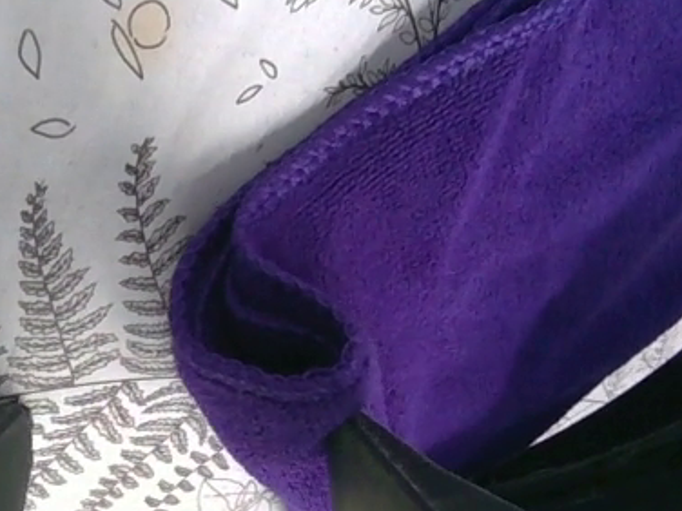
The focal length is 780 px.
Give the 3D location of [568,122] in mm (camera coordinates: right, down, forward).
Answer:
(48, -29, 187)

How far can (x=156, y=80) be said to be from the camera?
0.406 ft

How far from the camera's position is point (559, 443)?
0.774ft

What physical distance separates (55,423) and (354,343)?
2.43 inches

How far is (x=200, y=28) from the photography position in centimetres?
12.5

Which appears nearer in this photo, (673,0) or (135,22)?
(135,22)

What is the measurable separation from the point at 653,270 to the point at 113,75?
180 millimetres

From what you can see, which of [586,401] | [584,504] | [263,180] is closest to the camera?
[263,180]

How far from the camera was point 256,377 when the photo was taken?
0.487 ft

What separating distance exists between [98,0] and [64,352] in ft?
0.21

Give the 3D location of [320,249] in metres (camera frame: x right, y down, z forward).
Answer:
(-0.005, -0.001, 0.158)

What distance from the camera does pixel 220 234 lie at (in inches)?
5.72

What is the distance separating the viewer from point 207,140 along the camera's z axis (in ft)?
0.45

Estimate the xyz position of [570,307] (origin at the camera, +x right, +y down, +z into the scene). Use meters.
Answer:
(0.061, 0.015, 0.228)

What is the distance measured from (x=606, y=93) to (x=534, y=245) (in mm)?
38

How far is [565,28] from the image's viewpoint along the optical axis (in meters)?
0.17

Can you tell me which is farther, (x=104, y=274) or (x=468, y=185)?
(x=468, y=185)

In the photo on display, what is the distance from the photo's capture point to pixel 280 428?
154 mm

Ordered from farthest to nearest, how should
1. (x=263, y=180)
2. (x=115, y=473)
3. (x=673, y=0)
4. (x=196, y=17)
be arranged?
(x=673, y=0) → (x=115, y=473) → (x=263, y=180) → (x=196, y=17)

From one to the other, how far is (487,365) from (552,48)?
86mm

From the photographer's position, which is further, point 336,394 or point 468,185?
point 468,185

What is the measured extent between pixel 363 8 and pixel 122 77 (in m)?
0.05

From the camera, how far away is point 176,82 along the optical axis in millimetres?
127
